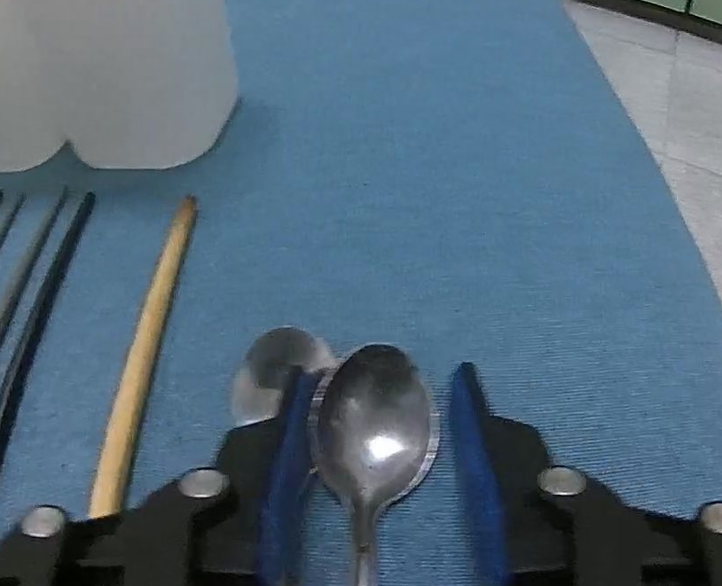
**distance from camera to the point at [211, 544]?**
about 7.2 cm

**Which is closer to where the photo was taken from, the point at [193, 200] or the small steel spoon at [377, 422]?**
the small steel spoon at [377, 422]

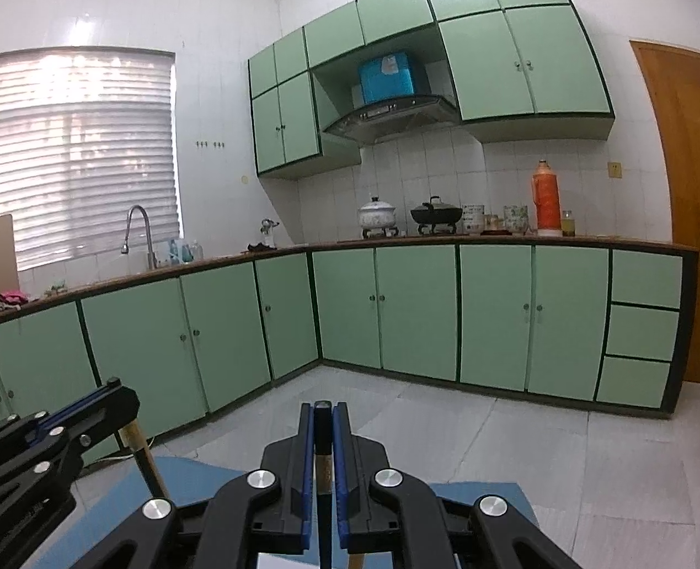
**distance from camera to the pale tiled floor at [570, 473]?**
about 88.8 cm

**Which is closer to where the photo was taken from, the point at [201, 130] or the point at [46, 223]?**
the point at [46, 223]

